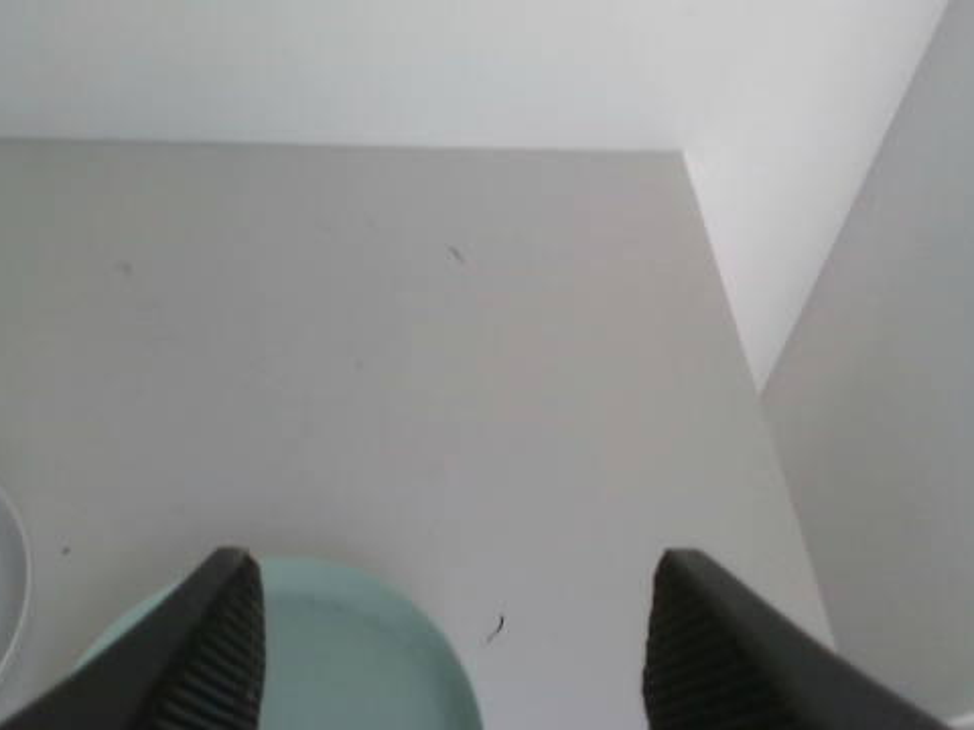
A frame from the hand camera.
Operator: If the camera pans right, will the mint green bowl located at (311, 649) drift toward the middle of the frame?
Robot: no
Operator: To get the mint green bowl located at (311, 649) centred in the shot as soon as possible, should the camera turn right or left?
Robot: left
